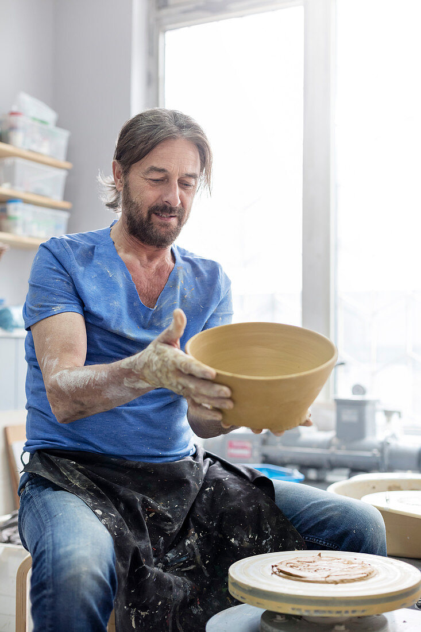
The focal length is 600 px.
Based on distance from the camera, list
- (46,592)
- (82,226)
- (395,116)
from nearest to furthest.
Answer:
(46,592), (395,116), (82,226)

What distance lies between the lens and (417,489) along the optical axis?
5.98 feet

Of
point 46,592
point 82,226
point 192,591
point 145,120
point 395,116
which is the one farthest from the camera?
point 82,226

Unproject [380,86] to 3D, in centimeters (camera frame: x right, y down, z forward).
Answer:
(77, -104, 273)

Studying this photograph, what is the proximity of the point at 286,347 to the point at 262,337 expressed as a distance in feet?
0.17

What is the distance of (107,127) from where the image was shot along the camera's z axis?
3104 mm

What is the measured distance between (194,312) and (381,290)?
1545mm

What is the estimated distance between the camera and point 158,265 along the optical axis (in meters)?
1.43

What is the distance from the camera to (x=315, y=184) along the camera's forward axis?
2820mm

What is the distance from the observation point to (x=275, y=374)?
1.18 m

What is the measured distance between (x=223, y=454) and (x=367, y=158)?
149 centimetres

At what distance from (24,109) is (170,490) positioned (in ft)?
7.34

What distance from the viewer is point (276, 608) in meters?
0.88

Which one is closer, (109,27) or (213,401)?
(213,401)

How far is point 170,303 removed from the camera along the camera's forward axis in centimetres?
136

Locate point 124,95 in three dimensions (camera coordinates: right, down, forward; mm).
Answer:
(-440, -1127, 3068)

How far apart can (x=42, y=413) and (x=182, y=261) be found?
1.61ft

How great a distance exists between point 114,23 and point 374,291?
6.24ft

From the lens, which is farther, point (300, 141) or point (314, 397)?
point (300, 141)

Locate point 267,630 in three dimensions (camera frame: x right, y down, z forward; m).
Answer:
(0.09, 0.49, 0.94)

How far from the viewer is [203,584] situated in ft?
3.88

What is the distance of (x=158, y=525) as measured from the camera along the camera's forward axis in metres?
1.16
